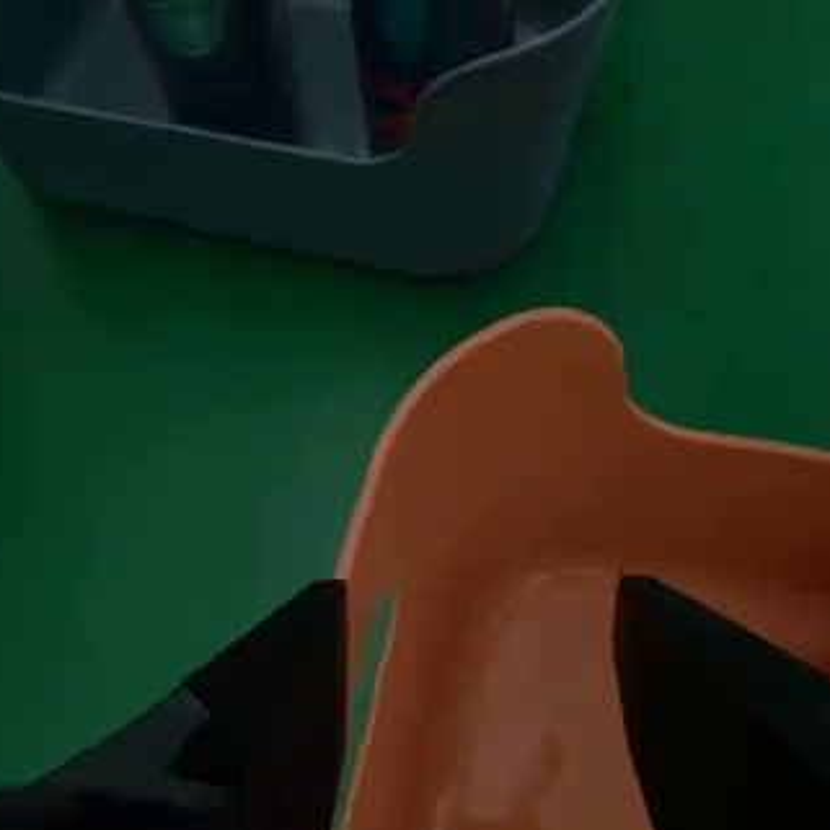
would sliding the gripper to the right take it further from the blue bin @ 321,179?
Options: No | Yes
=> Yes
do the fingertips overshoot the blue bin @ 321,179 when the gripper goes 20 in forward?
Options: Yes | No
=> Yes
